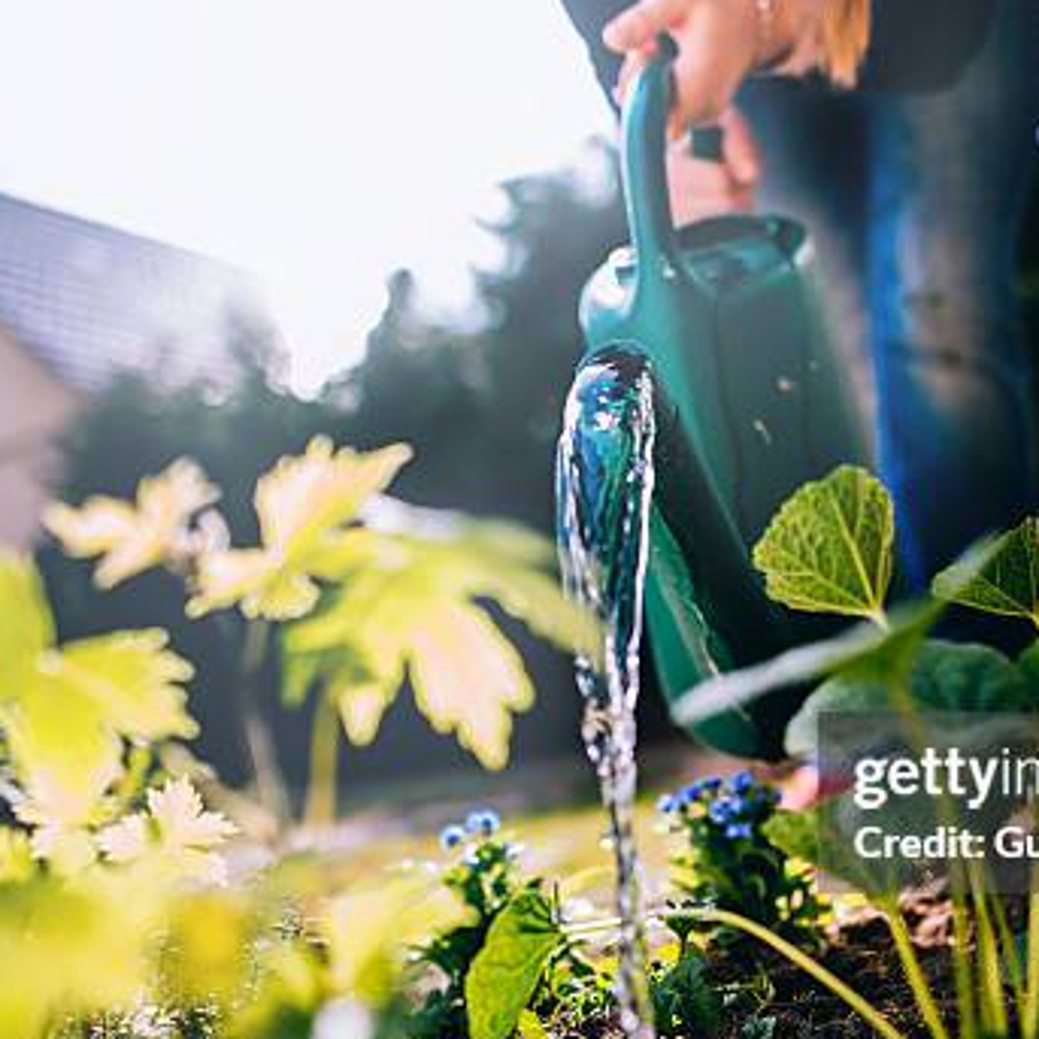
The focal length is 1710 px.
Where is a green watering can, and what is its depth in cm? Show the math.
Position in the image: (722, 416)
Edges: (667, 40), (752, 755)
Apparent size = √((752 − 667)² + (755 − 40)²) = 720 px
Actual size ≈ 38.4 cm
Distance = focal length × actual size ÷ apparent size = 1710 × 38.4 ÷ 720 = 91.2 cm
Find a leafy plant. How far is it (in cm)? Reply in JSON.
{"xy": [919, 689], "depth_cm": 56.1}
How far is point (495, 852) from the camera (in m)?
0.841
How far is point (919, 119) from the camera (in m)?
1.136
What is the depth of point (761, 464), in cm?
94.6
